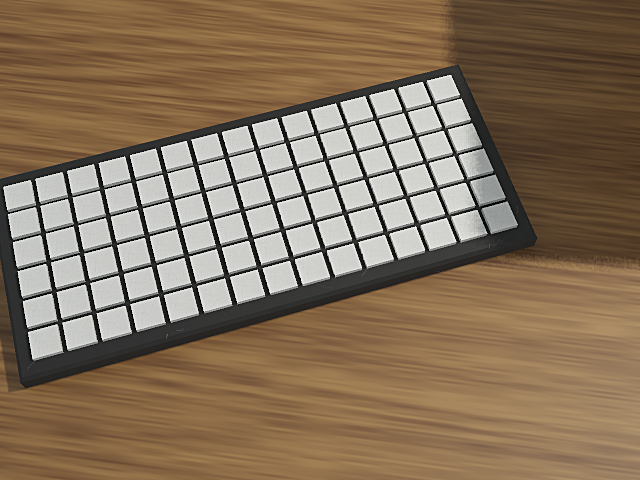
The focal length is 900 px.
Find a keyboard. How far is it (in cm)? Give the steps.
Pixel: (250, 222)
Edges: (5, 285), (496, 148)
Size in the image = √((496 - 5)² + (285 - 148)²) = 510 px
Physical size ≈ 29.9 cm
Depth = focal length × physical size / size in the image = 900 × 29.9 / 510 = 52.8 cm
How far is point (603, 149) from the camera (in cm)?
56.3
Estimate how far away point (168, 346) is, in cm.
50.1
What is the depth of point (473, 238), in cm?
51.9
